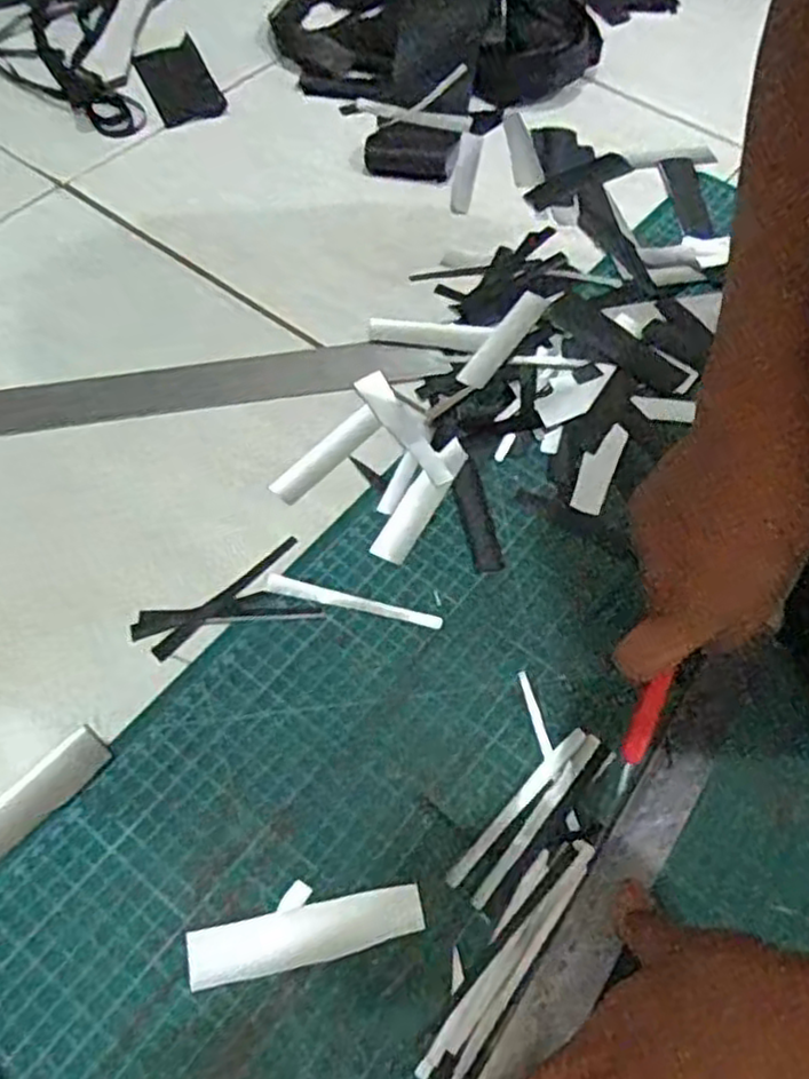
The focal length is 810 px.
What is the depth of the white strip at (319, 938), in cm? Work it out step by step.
Opposite edges: (186, 962), (422, 908)
Physical span ≈ 10.8 cm
Apparent span = √((422 − 186)² + (962 − 908)²) = 242 px
Depth = focal length × physical span ÷ apparent span = 810 × 10.8 ÷ 242 = 36.1 cm
